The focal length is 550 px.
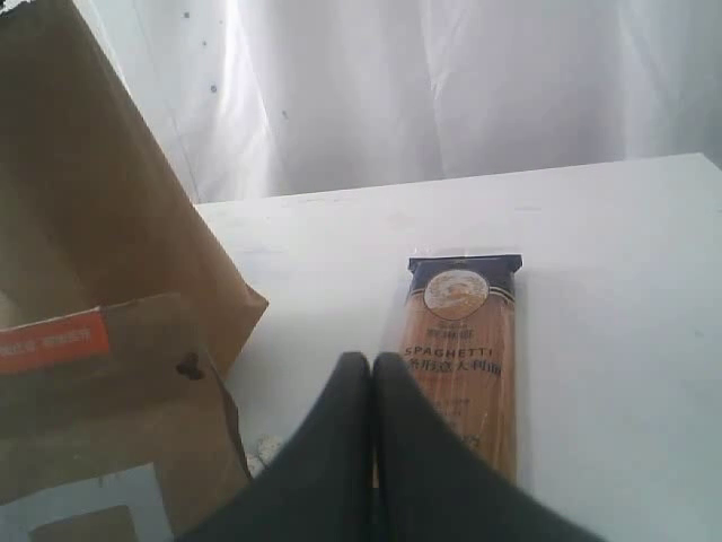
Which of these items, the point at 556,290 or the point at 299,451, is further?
the point at 556,290

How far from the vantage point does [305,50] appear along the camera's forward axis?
767 mm

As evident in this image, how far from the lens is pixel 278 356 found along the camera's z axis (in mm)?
451

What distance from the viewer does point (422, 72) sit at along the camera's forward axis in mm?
754

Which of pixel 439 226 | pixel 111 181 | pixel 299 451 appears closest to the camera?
pixel 299 451

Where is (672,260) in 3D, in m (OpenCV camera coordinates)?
(0.273, 0.012, 0.490)

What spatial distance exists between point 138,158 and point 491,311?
0.876 feet

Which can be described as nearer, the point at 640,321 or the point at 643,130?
the point at 640,321

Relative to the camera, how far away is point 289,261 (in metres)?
0.599

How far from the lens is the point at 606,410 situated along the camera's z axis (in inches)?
13.86

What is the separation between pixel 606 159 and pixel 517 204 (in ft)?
0.713

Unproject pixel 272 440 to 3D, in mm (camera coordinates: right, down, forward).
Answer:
(-58, 128, 369)

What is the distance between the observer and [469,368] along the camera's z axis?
14.58 inches

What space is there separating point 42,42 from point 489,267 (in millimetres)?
347

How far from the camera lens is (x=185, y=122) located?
0.871 m

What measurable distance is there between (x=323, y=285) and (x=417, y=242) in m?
0.119

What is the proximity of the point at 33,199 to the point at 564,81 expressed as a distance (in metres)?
0.643

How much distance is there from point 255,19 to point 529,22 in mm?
359

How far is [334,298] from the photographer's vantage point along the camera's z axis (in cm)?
51.8

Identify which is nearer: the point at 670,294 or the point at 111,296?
the point at 111,296

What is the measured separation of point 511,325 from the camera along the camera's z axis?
16.21 inches

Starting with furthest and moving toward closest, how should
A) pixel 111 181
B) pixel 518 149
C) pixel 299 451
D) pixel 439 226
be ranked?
pixel 518 149 → pixel 439 226 → pixel 111 181 → pixel 299 451

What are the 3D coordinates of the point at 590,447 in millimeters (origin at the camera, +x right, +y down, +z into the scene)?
(136, 118, 330)
